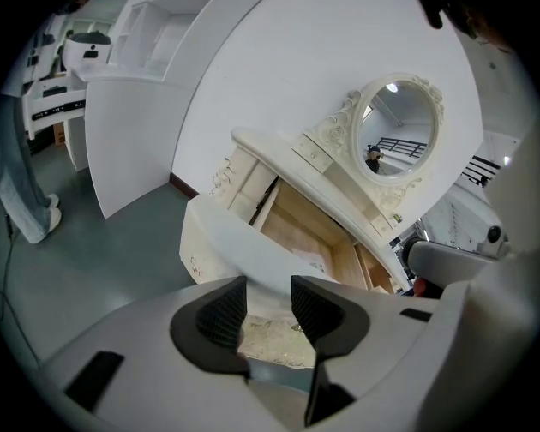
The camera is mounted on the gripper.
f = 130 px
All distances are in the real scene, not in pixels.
A straight line from the spot at pixel (232, 189) to the spot at pixel (170, 199) would be 81.5 cm long.
The photo places the spot at pixel (279, 241) at a depth of 31.1 cm.
As the crow flies, the spot at pixel (160, 232) to the spot at pixel (364, 182) is 122.8 cm.
Of the spot at pixel (232, 189) and the spot at pixel (189, 105), the one in front from the camera's view is the spot at pixel (232, 189).
The spot at pixel (170, 199) sits 84.1 cm from the camera.
